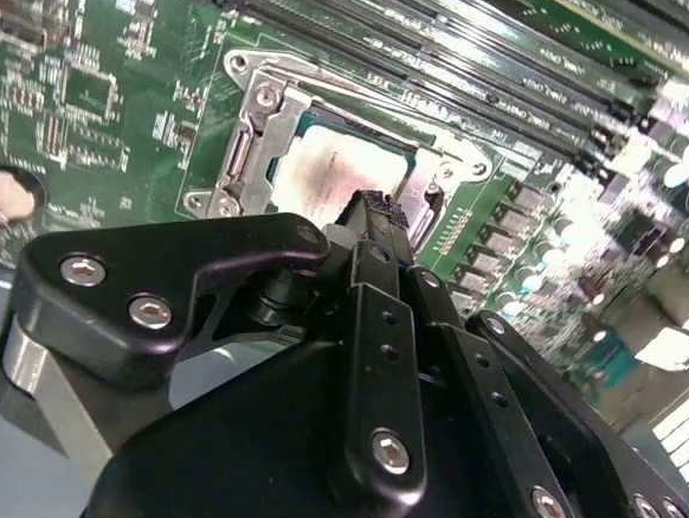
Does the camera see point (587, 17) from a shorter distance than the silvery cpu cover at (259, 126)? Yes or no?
yes
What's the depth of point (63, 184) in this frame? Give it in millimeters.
roughly 178 mm
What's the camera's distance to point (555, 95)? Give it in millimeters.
roughly 161 mm
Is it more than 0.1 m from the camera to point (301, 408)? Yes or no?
no
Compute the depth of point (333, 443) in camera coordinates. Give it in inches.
roughly 2.6 in
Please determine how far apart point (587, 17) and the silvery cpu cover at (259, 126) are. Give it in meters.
roughly 0.104 m
